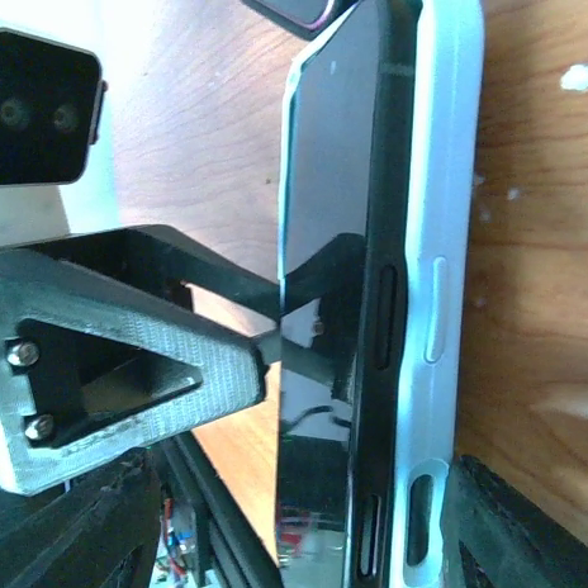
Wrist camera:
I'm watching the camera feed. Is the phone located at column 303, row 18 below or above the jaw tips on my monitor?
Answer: above
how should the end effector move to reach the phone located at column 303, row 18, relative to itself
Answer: left by 0.1cm, then up by 7.9cm, then forward by 7.2cm
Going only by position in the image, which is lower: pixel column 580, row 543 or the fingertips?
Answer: pixel column 580, row 543
